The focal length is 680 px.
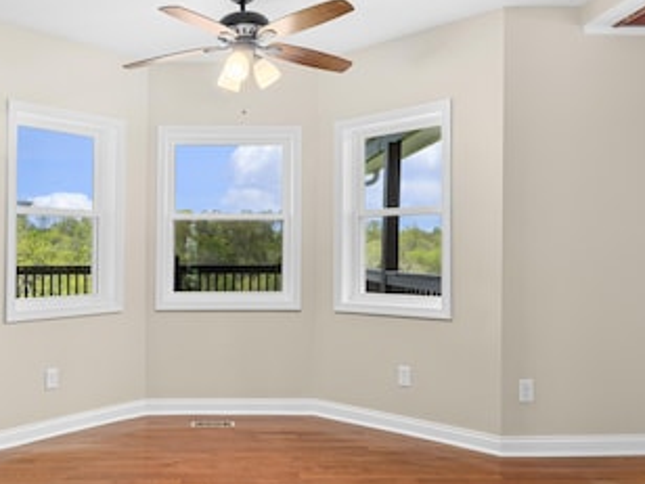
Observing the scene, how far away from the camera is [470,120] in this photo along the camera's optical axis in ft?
14.2

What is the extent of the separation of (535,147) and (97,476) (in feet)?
10.1

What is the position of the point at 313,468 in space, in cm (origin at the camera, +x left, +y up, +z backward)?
(6, -124, -374)

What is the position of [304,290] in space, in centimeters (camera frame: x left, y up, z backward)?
(15, -35, -496)

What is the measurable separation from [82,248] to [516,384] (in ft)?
9.64

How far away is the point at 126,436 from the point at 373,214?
222cm

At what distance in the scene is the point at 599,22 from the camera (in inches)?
163

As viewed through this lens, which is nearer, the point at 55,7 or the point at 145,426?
the point at 55,7

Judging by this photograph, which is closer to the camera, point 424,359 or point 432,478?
point 432,478

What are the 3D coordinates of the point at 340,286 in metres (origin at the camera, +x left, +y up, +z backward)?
(-0.11, -0.31, -4.86)

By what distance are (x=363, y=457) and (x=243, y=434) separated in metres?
0.83

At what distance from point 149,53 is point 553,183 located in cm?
274

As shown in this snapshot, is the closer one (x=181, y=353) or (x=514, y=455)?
(x=514, y=455)

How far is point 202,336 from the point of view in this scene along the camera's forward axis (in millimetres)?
4875

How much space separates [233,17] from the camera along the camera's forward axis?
3.44m

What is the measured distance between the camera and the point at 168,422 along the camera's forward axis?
4576 millimetres

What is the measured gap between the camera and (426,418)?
14.6 feet

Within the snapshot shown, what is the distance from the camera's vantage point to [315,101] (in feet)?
16.3

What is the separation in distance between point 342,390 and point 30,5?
10.4 ft

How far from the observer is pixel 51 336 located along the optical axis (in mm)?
4236

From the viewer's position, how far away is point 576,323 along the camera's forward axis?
13.9ft
